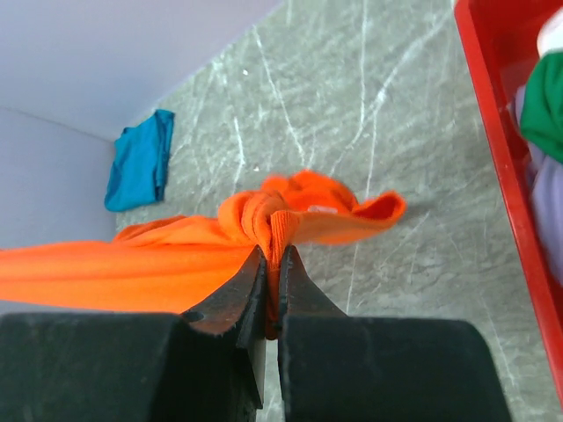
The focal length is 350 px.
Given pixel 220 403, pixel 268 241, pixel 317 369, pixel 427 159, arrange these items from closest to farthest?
pixel 317 369 < pixel 220 403 < pixel 268 241 < pixel 427 159

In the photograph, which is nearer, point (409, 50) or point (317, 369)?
point (317, 369)

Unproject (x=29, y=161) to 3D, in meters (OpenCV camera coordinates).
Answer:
(-0.624, -0.115, 0.822)

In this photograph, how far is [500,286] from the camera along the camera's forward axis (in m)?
0.342

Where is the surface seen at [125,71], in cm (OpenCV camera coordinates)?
(-35.1, -29.5, 73.5)

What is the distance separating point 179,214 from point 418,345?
0.718 meters

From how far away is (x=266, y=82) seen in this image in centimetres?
60.4

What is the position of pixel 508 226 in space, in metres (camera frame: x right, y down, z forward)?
(0.221, 0.017, 0.346)

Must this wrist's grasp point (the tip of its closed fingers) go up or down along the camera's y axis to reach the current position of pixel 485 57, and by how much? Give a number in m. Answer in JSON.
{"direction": "up", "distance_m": 0.160}

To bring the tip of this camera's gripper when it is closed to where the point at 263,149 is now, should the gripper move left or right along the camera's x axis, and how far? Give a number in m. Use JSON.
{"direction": "left", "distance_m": 0.037}

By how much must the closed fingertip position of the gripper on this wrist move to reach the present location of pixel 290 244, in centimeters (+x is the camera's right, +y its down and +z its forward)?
(0.6, -0.4, -0.8)

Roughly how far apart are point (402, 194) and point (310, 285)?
0.351 m

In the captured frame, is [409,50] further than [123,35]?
No

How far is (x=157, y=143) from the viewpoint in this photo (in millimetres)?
766

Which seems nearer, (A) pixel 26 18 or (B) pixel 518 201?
(B) pixel 518 201

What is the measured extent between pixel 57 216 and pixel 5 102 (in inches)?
11.24

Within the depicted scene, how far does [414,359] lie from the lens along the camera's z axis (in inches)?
1.22

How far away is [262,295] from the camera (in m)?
0.089

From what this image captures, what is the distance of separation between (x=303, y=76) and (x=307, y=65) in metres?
0.019

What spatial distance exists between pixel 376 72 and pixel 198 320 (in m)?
0.471

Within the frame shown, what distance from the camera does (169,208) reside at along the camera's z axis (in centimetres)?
73.5

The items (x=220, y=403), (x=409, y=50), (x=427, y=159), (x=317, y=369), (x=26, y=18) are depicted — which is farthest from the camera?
(x=26, y=18)

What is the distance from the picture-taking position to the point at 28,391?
0.097ft

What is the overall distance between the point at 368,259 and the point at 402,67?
0.253m

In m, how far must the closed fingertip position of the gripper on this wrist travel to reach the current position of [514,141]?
0.262

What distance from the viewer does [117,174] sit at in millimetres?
861

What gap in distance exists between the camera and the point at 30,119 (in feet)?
2.780
